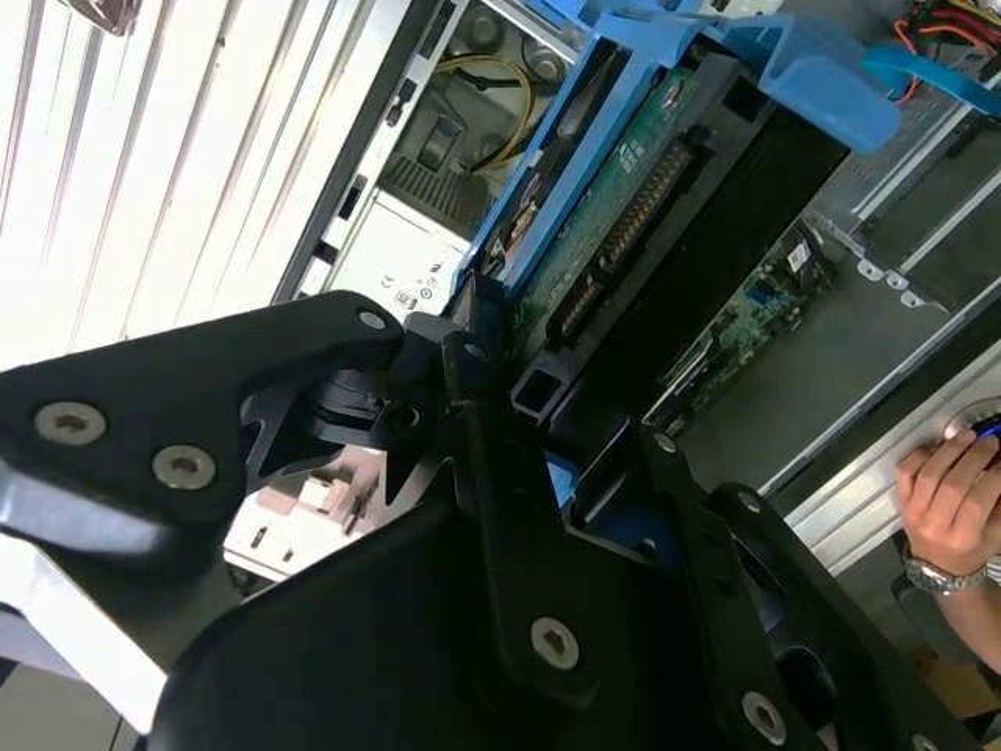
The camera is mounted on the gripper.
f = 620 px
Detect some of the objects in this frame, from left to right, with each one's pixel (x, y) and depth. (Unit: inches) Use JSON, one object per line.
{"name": "green circuit board", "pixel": [634, 155], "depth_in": 4.9}
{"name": "green circuit board", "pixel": [774, 299], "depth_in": 19.9}
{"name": "silver wristwatch", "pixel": [926, 576], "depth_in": 25.2}

